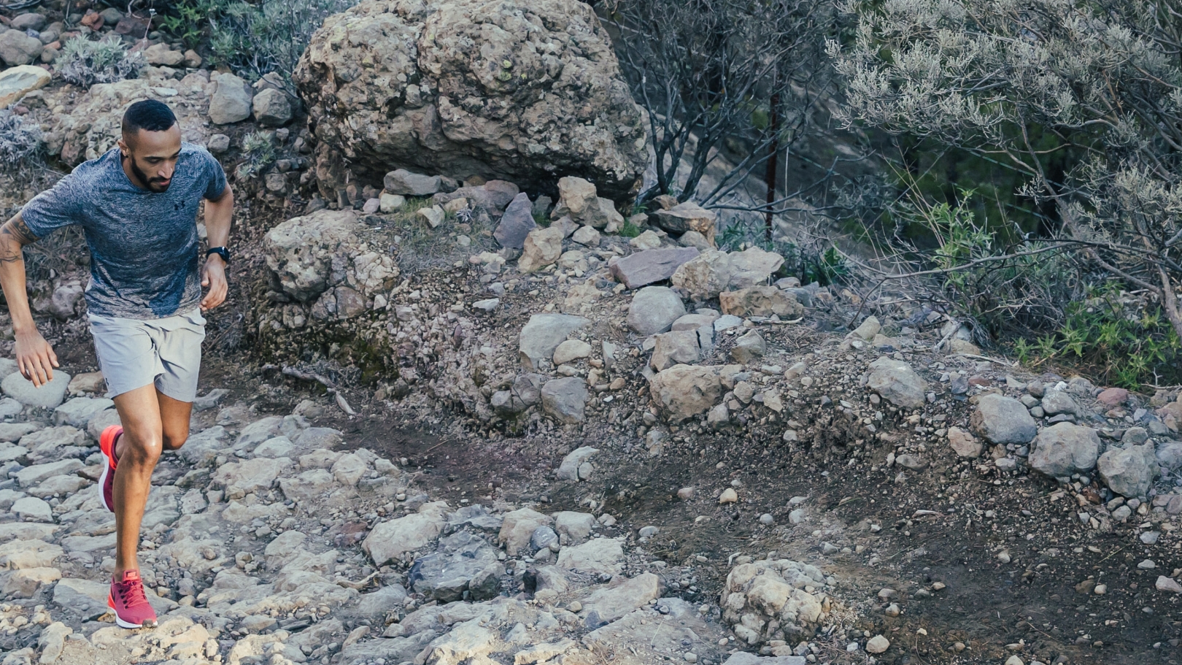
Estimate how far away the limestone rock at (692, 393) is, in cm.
514.8
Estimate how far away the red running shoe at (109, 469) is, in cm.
438.3
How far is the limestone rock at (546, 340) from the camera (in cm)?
566.0
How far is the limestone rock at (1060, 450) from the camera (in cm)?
441.8
